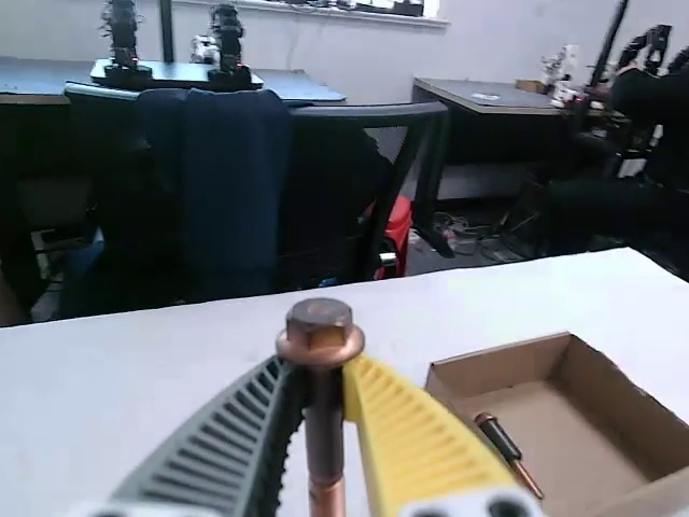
1. From where this photo was taken, how far away is the spot at pixel x=126, y=44, in meters?
It's 1.03 metres away.
2. Which sits in front relative to the camera, the copper bolt at x=320, y=331 or the spot at pixel x=617, y=169?
The copper bolt at x=320, y=331 is in front.
3. quick q: the spot at pixel x=517, y=124 under 1.1 metres from the cam?
No.
4. Of the spot at pixel x=114, y=136 and the spot at pixel x=529, y=182, which is a longer way from the camera?
It's the spot at pixel x=529, y=182.
5. I'm wondering how far the copper bolt at x=320, y=331 is from the spot at pixel x=529, y=182. I need it in meters.
It's about 2.24 metres.
6. How far is the spot at pixel x=126, y=44 to the spot at pixel x=357, y=70, in meters?
About 1.25 metres.
7. camera to the spot at pixel x=245, y=26 distance pls
I need it in meters.
1.93 metres.
8. what is distance of the spot at pixel x=357, y=70 to the camera
I need it in meters.
Approximately 2.11 metres.
